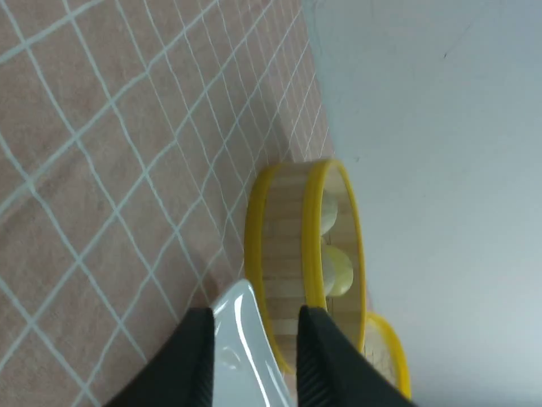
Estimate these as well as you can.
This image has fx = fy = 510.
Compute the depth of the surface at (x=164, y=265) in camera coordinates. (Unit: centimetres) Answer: Estimated at 31.8cm.
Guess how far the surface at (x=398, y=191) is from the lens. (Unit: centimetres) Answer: Approximately 86.4cm.
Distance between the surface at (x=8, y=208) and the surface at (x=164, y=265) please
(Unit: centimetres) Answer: It comes to 12.5cm.
